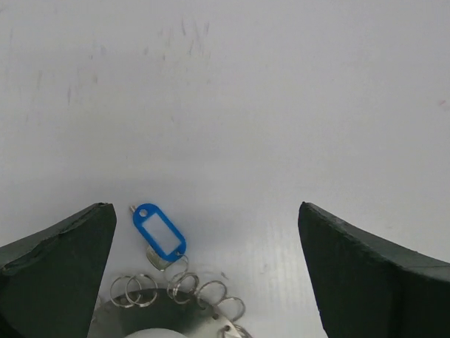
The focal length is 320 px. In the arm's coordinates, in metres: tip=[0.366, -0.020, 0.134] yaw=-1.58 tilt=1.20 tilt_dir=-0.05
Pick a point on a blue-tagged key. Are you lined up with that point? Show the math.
Blue-tagged key: at (165, 238)
Where the gripper would land if lowered vertically: (192, 237)
Gap right in the image ≈ -0.021 m
Gap up in the image ≈ -0.001 m
Image right, in the arm's axes = (cos(yaw), sin(yaw)) = (cos(-1.58), sin(-1.58)) = (-0.009, -1.000)
Image up, in the arm's axes = (-sin(yaw), cos(yaw)) = (1.000, -0.009)
Move = gap right · image right + gap up · image up = -0.021 · (-0.009, -1.000) + (-0.001) · (1.000, -0.009) = (-0.001, 0.021) m
Target = tip + move = (0.366, -0.020) + (-0.001, 0.021) = (0.365, 0.001) m
Length of the move = √((-0.001)² + 0.021²) = 0.021 m
Lined up (within 0.02 m)? 0.021 ≥ 0.02, so no
